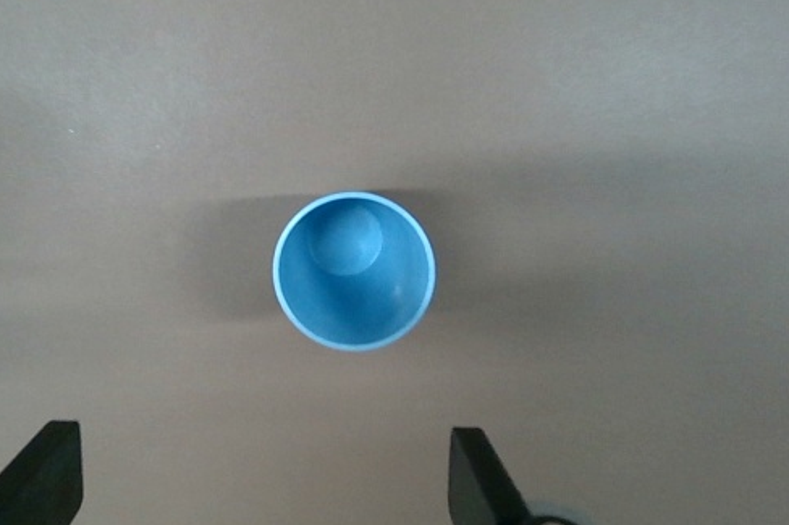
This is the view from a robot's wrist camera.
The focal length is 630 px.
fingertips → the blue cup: 10.0 inches.
